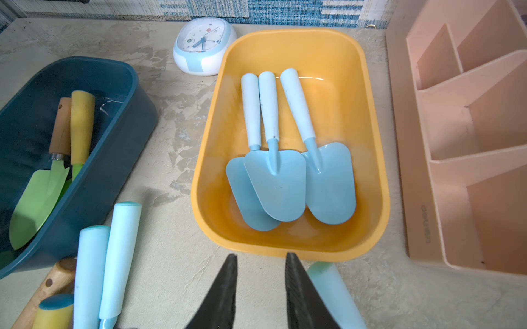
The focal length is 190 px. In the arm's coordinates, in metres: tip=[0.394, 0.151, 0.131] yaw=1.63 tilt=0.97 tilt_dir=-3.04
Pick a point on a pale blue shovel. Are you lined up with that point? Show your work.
Pale blue shovel: at (330, 187)
Going straight down, the gripper lands at: (267, 271)
Offset right in the picture ≈ 0.068 m
Offset up in the picture ≈ 0.073 m
Picture right, in the arm's axes = (cos(yaw), sin(yaw)) = (cos(1.63), sin(1.63)) = (-0.059, 0.998)
Picture up, in the arm's axes = (-sin(yaw), cos(yaw)) = (-0.998, -0.059)
Move = offset right * picture right + offset up * picture up = 0.068 * (-0.059, 0.998) + 0.073 * (-0.998, -0.059) = (-0.077, 0.064) m
Target = tip + move = (0.394, 0.151) + (-0.077, 0.064) = (0.317, 0.215) m
Length of the move = sqrt((-0.077)^2 + 0.064^2) = 0.100 m
Lined up (within 0.02 m)? 0.100 >= 0.02, so no
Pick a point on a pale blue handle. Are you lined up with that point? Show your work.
Pale blue handle: at (94, 235)
Going straight down, the gripper lands at: (267, 271)
Offset right in the picture ≈ -0.181 m
Offset up in the picture ≈ 0.029 m
Picture right, in the arm's axes = (cos(yaw), sin(yaw)) = (cos(1.63), sin(1.63)) = (-0.059, 0.998)
Picture up, in the arm's axes = (-sin(yaw), cos(yaw)) = (-0.998, -0.059)
Move = offset right * picture right + offset up * picture up = -0.181 * (-0.059, 0.998) + 0.029 * (-0.998, -0.059) = (-0.018, -0.182) m
Target = tip + move = (0.394, 0.151) + (-0.018, -0.182) = (0.376, -0.031) m
Length of the move = sqrt((-0.018)^2 + (-0.182)^2) = 0.183 m
Lined up (within 0.02 m)? 0.183 >= 0.02, so no
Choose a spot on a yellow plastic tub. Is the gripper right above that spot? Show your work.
Yellow plastic tub: at (322, 53)
Going straight down, the gripper lands at: (267, 271)
Offset right in the picture ≈ 0.078 m
Offset up in the picture ≈ 0.242 m
Picture right, in the arm's axes = (cos(yaw), sin(yaw)) = (cos(1.63), sin(1.63)) = (-0.059, 0.998)
Picture up, in the arm's axes = (-sin(yaw), cos(yaw)) = (-0.998, -0.059)
Move = offset right * picture right + offset up * picture up = 0.078 * (-0.059, 0.998) + 0.242 * (-0.998, -0.059) = (-0.246, 0.064) m
Target = tip + move = (0.394, 0.151) + (-0.246, 0.064) = (0.148, 0.215) m
Length of the move = sqrt((-0.246)^2 + 0.064^2) = 0.254 m
Lined up (within 0.02 m)? 0.254 >= 0.02, so no
